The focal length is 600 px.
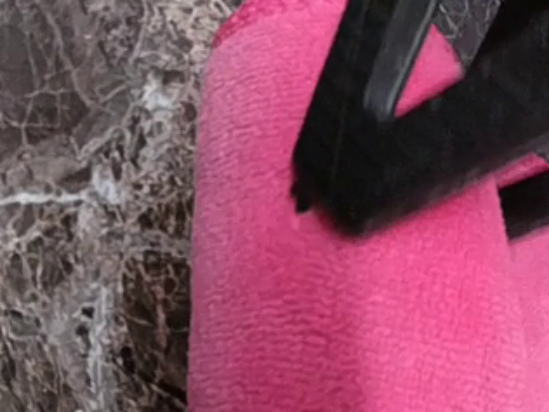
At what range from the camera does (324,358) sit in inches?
2.98

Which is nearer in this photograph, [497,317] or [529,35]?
[529,35]

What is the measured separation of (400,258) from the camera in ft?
0.262

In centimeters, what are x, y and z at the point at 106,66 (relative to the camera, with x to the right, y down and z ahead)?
(-3.8, -3.2, 12.9)

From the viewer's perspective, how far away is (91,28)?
0.130 metres

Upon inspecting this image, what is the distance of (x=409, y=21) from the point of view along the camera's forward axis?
7.8 centimetres

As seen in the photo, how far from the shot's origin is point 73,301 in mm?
109

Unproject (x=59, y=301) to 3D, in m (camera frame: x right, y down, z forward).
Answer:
(-0.041, 0.018, 0.108)

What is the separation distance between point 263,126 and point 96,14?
2.61 inches

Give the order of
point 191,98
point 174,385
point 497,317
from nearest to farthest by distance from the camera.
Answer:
point 497,317 → point 174,385 → point 191,98

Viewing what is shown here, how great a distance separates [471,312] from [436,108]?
0.030 metres

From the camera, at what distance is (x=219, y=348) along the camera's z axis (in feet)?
0.273

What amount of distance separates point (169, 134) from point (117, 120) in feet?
0.040

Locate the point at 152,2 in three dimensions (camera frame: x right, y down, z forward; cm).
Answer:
(-3.1, -5.0, 14.0)

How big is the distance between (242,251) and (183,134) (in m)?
0.055

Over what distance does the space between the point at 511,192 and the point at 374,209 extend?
0.043 meters

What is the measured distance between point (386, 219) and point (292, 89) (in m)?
0.027

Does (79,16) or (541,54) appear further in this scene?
(79,16)

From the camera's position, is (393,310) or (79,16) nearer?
(393,310)

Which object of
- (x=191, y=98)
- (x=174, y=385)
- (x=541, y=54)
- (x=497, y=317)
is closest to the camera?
(x=541, y=54)

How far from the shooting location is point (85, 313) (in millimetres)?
110

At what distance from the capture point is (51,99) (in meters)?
0.120

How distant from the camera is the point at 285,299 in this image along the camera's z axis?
80 mm
